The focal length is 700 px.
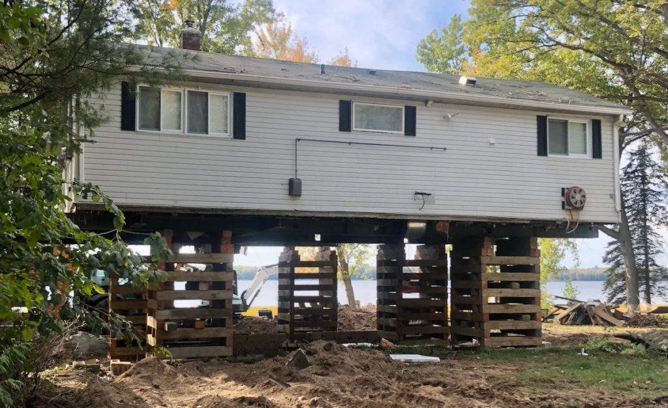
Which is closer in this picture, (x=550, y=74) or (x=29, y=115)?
(x=29, y=115)

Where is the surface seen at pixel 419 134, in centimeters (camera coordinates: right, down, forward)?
(186, -150, 1509)

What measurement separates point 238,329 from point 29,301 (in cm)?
1254

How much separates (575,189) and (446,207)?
3.20 m

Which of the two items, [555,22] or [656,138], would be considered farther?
[656,138]

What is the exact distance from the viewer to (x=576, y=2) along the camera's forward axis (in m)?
22.9

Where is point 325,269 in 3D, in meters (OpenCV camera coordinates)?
(-0.23, 1.68, 17.89)

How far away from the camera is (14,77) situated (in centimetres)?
893

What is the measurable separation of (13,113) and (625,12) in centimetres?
1935

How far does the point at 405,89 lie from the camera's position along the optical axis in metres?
14.6

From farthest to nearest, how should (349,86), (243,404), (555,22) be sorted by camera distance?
(555,22) → (349,86) → (243,404)

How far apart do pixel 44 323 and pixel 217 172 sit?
26.7ft

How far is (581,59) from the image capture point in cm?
2505

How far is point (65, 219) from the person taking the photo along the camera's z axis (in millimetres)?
6238

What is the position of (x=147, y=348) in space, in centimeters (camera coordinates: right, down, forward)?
(-288, 223, 1070)

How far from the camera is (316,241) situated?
57.1 feet

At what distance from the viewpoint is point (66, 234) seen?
20.7 ft

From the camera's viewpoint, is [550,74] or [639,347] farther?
[550,74]

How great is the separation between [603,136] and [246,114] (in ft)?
27.9

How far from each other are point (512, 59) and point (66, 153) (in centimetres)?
1922

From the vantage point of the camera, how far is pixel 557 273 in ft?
112

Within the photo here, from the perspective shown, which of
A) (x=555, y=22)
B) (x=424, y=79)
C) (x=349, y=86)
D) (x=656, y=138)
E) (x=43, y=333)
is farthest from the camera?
(x=656, y=138)

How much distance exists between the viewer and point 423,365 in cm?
1287
